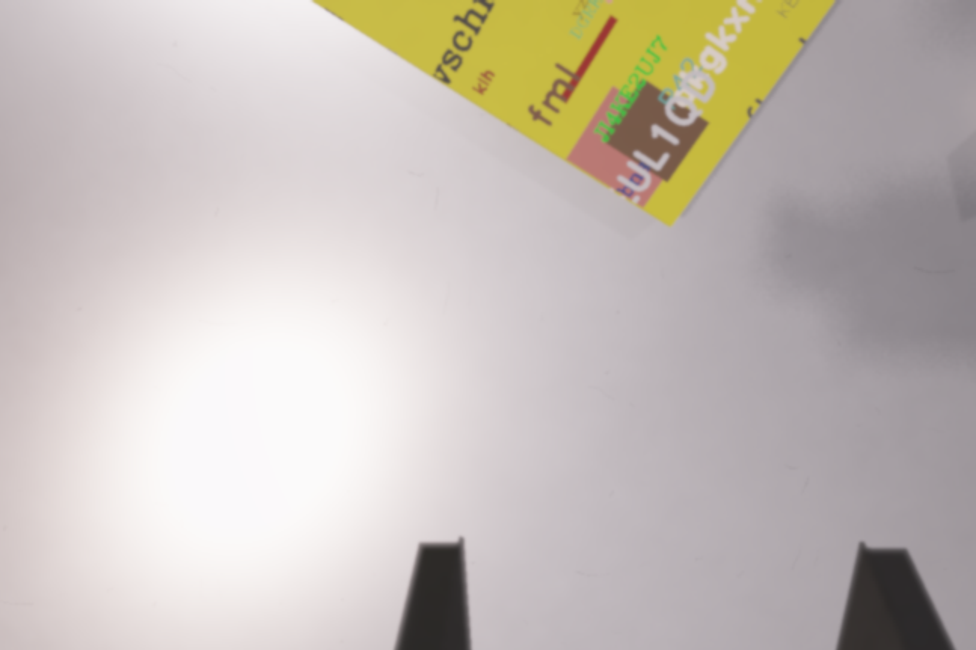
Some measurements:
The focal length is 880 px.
Tell me whether the spot at (839,115) is left or right of the end effector. Format: JSON Answer: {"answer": "right"}
Work out how much the end effector should move sideways and vertically to point at the spot at (42,15). Answer in cm. Format: JSON Count left and down as positive. Answer: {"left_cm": 19.6, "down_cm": -3.9}
how far left or right do the fingers have to go to be in line with the spot at (940,226)
Answer in cm. Format: JSON Positive means left. Answer: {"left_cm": -12.6}
Where is the spot at (839,115) vertically relative to where my hand is pointing, in the wrist camera image (cm)? Format: JSON Positive means down. Answer: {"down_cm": -0.7}
